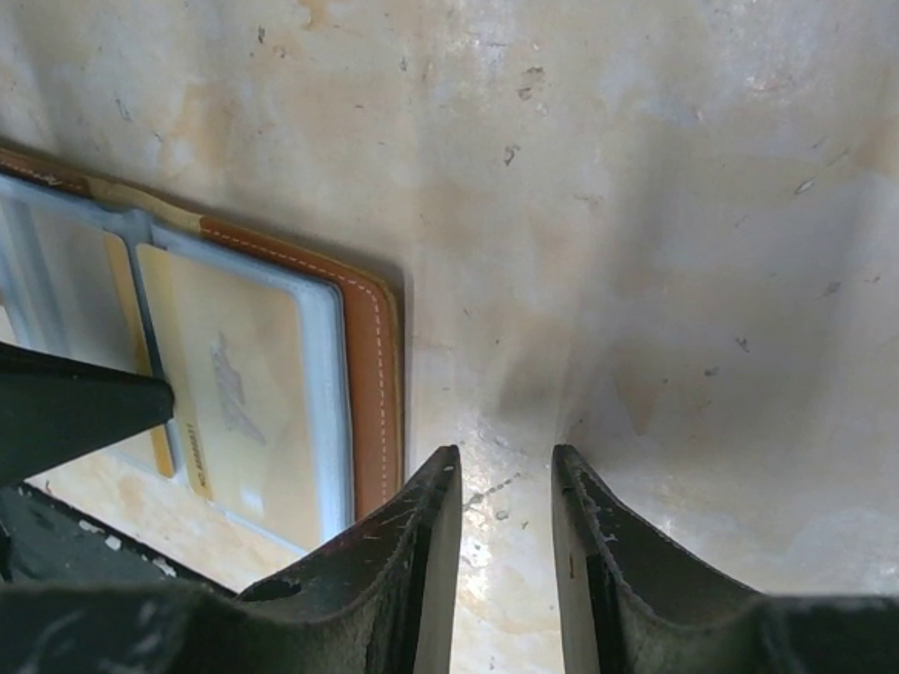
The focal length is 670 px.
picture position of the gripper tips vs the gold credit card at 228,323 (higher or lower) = lower
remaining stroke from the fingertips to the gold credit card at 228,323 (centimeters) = 3.7
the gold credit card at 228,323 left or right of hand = left
